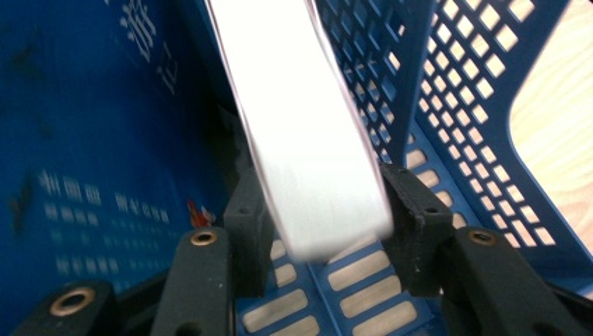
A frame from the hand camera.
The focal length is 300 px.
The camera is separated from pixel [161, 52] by 15.7 cm.
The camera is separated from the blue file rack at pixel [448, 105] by 26.0 cm.
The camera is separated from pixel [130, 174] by 10.6 cm.
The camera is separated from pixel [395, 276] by 27.0 cm.
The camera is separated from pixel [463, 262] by 6.1 cm.
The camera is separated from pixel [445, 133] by 28.9 cm.
